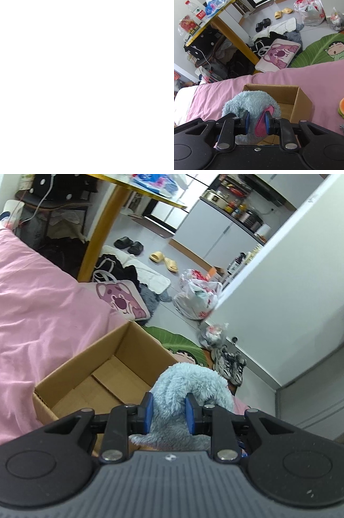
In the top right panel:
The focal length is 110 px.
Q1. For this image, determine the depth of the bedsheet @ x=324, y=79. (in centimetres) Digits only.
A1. 26.2

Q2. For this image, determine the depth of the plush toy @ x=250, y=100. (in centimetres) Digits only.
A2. 13.7

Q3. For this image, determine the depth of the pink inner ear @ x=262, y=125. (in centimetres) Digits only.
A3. 12.8

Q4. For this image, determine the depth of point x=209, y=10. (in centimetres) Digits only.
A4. 51.2

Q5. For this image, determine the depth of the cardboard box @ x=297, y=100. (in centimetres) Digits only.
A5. 18.3

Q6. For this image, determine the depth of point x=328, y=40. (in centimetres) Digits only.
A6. 82.1

